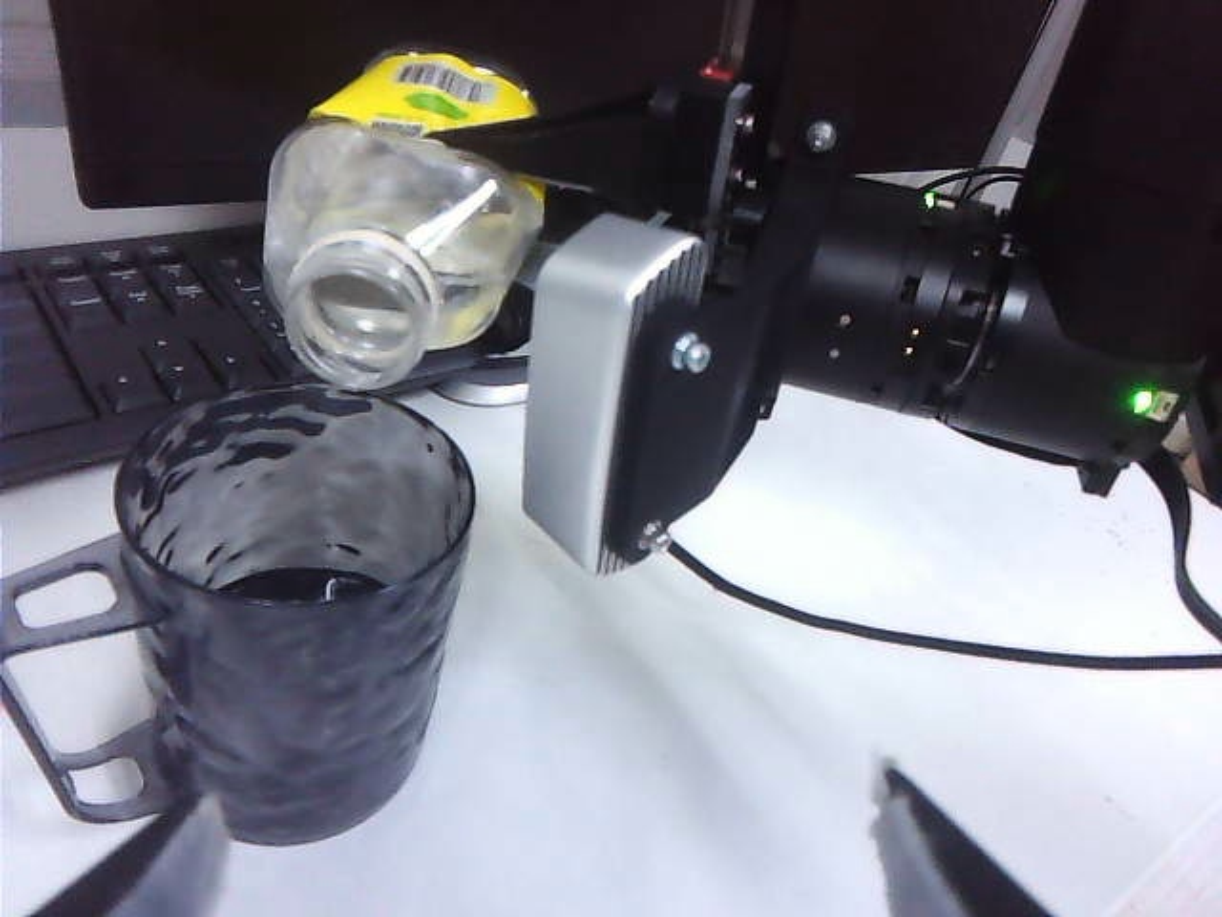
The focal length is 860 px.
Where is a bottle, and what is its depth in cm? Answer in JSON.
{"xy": [401, 237], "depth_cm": 19.5}
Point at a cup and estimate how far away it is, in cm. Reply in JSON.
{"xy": [281, 562], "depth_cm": 25.3}
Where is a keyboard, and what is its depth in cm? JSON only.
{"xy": [128, 329], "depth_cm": 33.5}
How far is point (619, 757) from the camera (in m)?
0.272
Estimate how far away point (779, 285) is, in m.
0.173
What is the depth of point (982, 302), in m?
0.206
